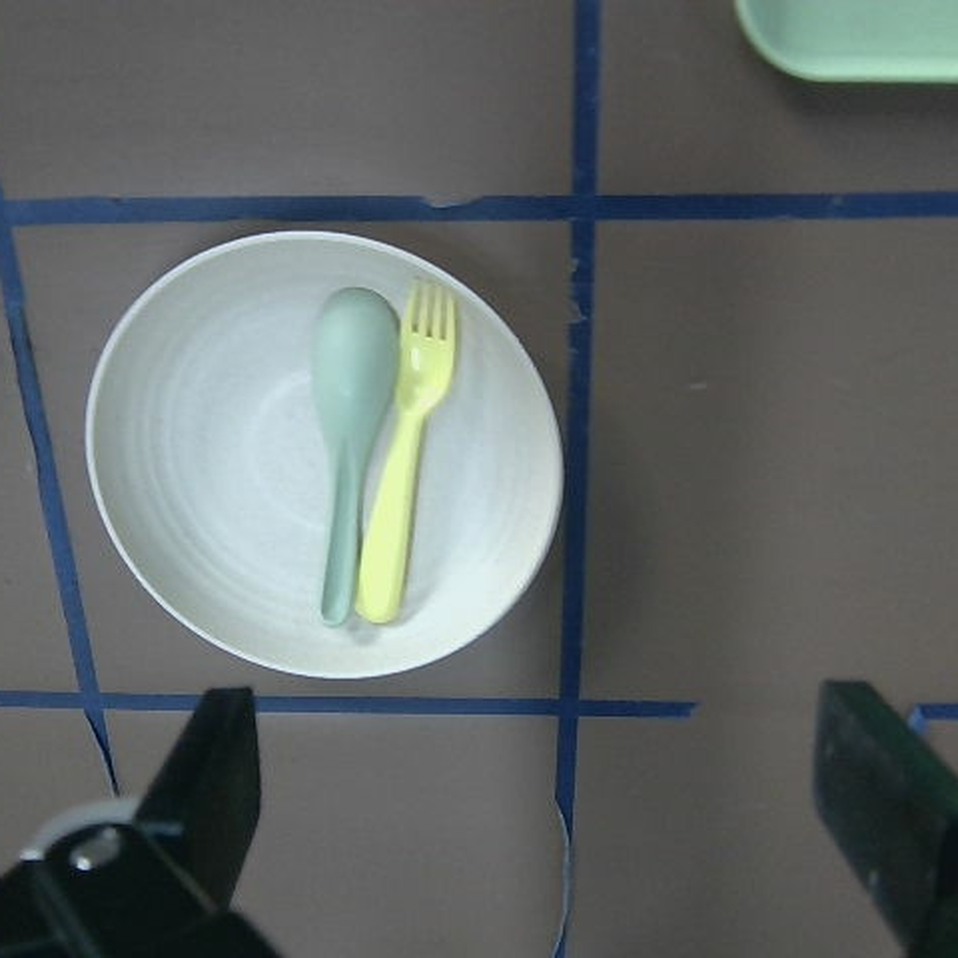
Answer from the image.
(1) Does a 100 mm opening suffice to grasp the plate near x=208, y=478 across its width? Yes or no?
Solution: No.
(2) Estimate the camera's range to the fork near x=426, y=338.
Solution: Roughly 379 mm.
